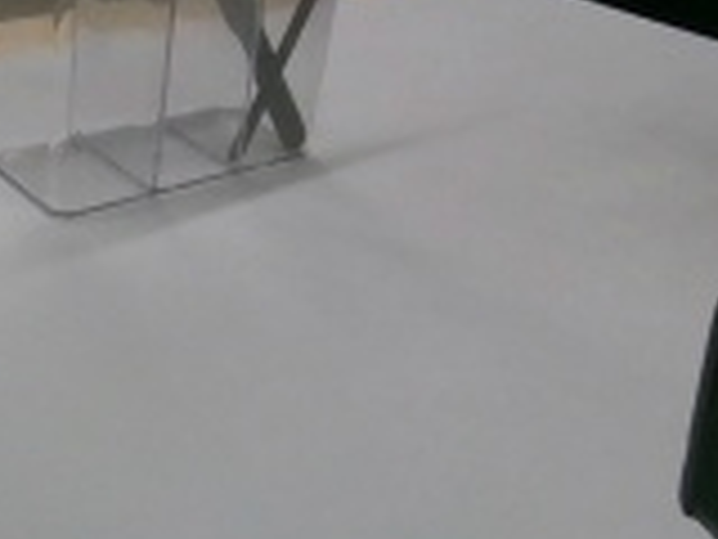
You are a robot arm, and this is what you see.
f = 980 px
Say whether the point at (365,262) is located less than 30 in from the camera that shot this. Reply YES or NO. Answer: YES
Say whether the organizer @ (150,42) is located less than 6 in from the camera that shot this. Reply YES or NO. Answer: NO
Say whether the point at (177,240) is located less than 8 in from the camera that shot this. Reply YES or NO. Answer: NO
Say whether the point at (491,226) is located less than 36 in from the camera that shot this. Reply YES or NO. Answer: YES
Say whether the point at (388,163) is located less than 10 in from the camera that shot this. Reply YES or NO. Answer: NO
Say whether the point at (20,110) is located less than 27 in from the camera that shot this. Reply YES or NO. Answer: YES
